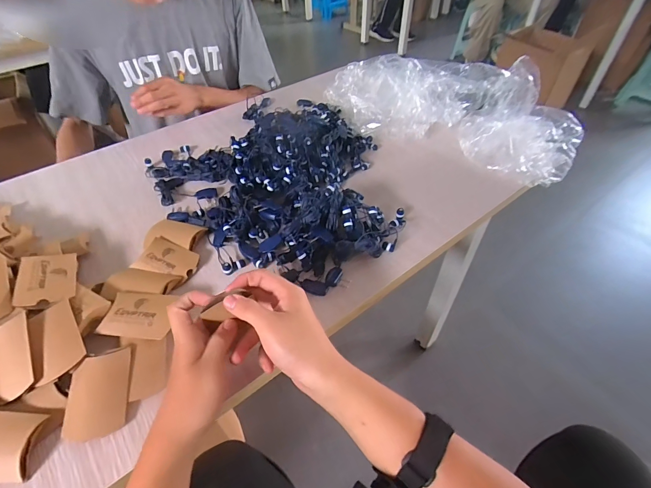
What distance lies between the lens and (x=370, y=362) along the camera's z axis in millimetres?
1129

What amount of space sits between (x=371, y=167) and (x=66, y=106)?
28.18 inches

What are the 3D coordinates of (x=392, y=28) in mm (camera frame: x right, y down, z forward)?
(470, -1515, 2442)

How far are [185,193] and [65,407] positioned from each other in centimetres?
34.2

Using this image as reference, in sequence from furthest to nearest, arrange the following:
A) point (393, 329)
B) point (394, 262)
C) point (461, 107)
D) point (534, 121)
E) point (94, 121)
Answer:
1. point (393, 329)
2. point (94, 121)
3. point (461, 107)
4. point (534, 121)
5. point (394, 262)

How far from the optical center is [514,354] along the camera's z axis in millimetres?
1102

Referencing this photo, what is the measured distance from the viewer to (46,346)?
0.370 m

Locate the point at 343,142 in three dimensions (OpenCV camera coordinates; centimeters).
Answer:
(3.1, -17.4, 59.9)

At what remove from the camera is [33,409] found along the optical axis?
346mm

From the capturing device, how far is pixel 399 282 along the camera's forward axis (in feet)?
1.540

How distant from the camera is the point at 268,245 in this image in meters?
0.485

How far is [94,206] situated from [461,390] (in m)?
1.041

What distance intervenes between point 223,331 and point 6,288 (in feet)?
0.933

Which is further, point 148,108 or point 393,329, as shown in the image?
point 393,329

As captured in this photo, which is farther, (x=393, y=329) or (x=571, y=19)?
(x=571, y=19)

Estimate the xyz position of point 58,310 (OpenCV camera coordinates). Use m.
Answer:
(-0.299, 0.075, 0.389)

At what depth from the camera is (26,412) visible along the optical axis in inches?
13.51

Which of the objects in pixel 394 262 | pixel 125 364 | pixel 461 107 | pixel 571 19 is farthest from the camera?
pixel 571 19

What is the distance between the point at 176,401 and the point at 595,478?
0.608 metres

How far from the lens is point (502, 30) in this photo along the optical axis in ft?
6.423

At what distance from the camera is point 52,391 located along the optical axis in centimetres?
35.6

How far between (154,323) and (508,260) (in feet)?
4.387

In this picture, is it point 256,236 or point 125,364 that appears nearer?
point 125,364
